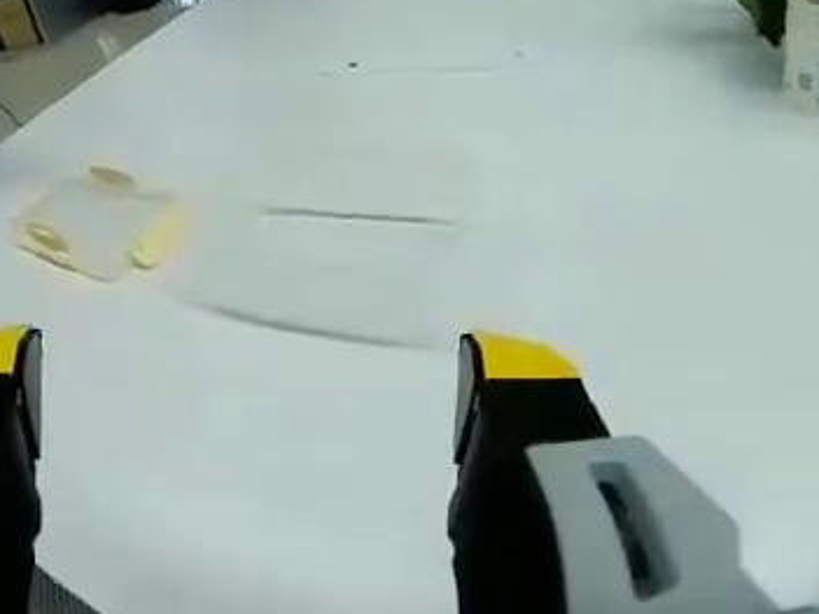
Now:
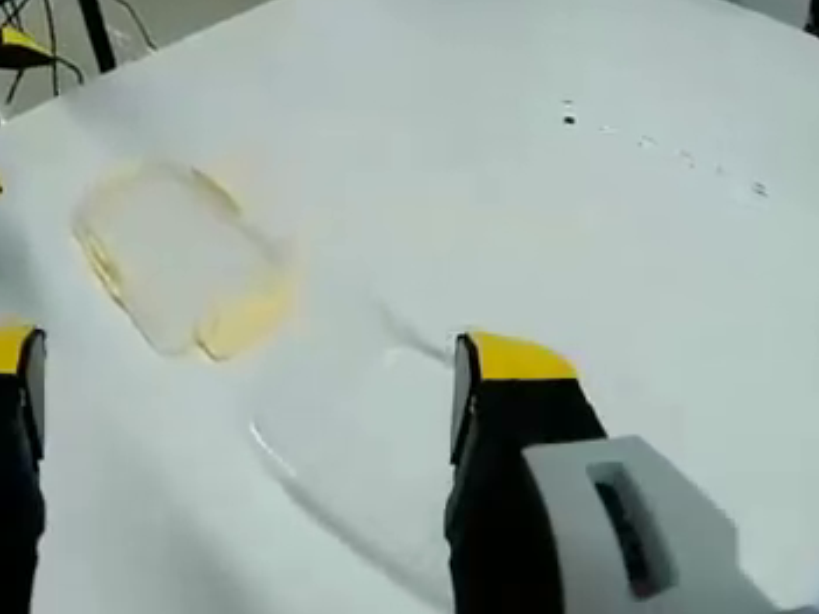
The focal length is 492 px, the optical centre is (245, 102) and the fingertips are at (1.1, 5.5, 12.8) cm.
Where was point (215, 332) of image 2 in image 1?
[144, 253]
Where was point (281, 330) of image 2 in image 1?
[187, 237]
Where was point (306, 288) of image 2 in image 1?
[196, 209]
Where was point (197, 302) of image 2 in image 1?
[124, 243]
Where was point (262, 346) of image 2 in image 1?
[178, 250]
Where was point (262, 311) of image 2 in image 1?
[171, 232]
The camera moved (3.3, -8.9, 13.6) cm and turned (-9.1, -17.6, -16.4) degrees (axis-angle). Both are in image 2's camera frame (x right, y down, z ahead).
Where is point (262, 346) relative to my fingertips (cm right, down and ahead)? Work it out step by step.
In image 1: (178, 250)
Lens distortion: too large to triangulate
Depth ≈ 26.2 cm
Right of the camera ≈ 1.0 cm
Down from the camera ≈ 14.2 cm
Offset = (right, down, depth) − fingertips = (1.0, 14.2, 26.2) − (1.1, 5.5, 12.8) = (-0.1, 8.7, 13.4) cm
Is that point where the fingertips would close? no
